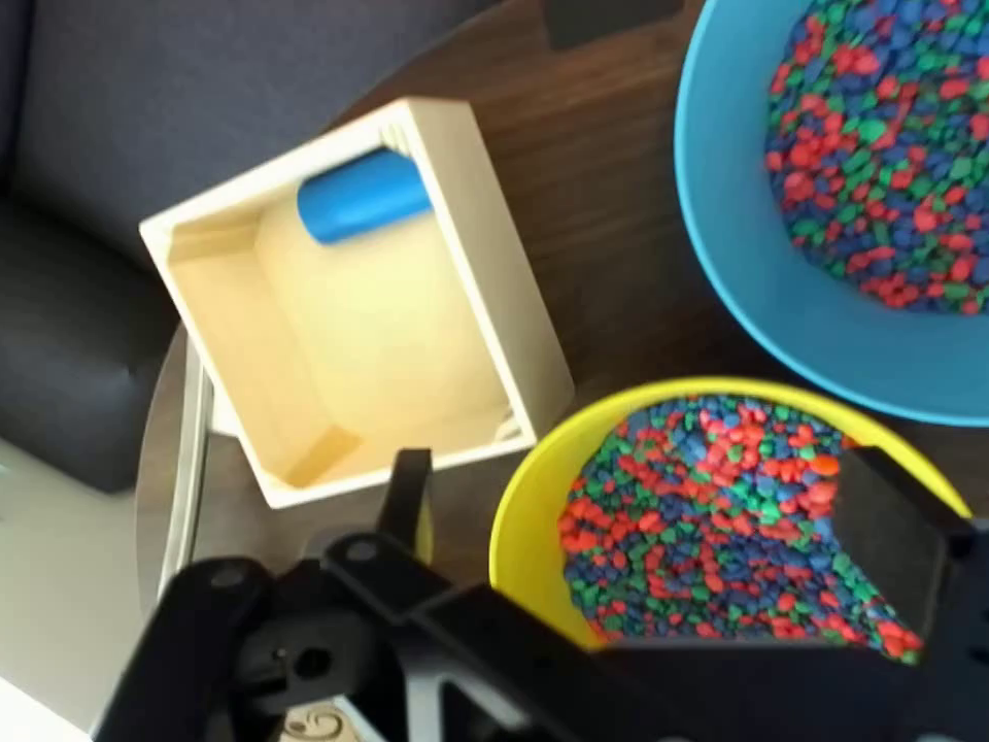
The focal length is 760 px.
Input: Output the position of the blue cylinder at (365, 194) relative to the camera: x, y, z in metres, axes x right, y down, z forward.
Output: (-0.054, -0.074, 0.308)
